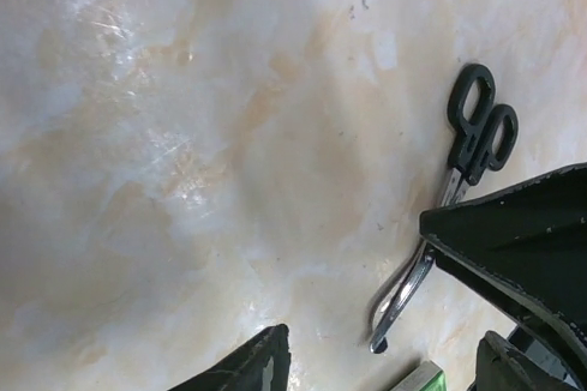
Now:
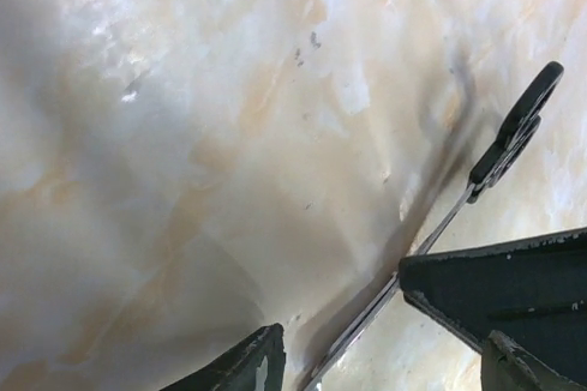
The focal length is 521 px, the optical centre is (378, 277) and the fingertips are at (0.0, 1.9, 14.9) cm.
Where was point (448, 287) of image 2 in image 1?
[456, 229]
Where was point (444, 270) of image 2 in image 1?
[454, 217]
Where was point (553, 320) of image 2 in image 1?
[536, 247]
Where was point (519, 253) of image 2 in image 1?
[508, 198]
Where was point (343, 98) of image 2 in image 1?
[378, 54]
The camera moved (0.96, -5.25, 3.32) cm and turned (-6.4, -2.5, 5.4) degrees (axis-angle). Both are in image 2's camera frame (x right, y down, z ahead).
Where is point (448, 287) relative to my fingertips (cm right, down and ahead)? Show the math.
Same point in image 1: (456, 229)
Lens distortion: small
Corrected for the turn = (456, 229) rotated by (6.4, 2.5, -5.4) degrees = (473, 160)
Shift in y = 160 - 287 = -127 px
Pixels from centre = 160 - 277 = -117 px
Depth = (focal length · move down - pixels from centre · move ahead) / shift = (521 · (-5.25) - (-117) · 3.32) / (-127) = (-2735.25 - (-388.44)) / (-127) = -2346.81 / (-127) = 18.5 cm
Right of the camera = (x - centre x) · depth / focal length = (448 - 378) · 18.5 / 521 = 2.5 cm
Down from the camera = (y - centre y) · depth / focal length = (287 - 277) · 18.5 / 521 = 0.4 cm
From the fingertips = (right, down, depth) - fingertips = (2.5, 0.4, 18.5) - (0.0, 1.9, 14.9) = (2.5, -1.5, 3.6) cm
If I closed now, would that point be between the fingertips? no
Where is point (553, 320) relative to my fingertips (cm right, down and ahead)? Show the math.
Same point in image 1: (536, 247)
Lens distortion: small
Corrected for the turn = (536, 247) rotated by (6.4, 2.5, -5.4) degrees = (557, 171)
Shift in y = 171 - 320 = -149 px
Pixels from centre = 171 - 277 = -106 px
Depth = (focal length · move down - pixels from centre · move ahead) / shift = (521 · (-5.25) - (-106) · 3.32) / (-149) = (-2735.25 - (-351.92)) / (-149) = -2383.33 / (-149) = 16.0 cm
Right of the camera = (x - centre x) · depth / focal length = (553 - 378) · 16.0 / 521 = 5.4 cm
Down from the camera = (y - centre y) · depth / focal length = (320 - 277) · 16.0 / 521 = 1.3 cm
From the fingertips = (right, down, depth) - fingertips = (5.4, 1.3, 16.0) - (0.0, 1.9, 14.9) = (5.4, -0.6, 1.1) cm
If I closed now, would that point be between the fingertips? no
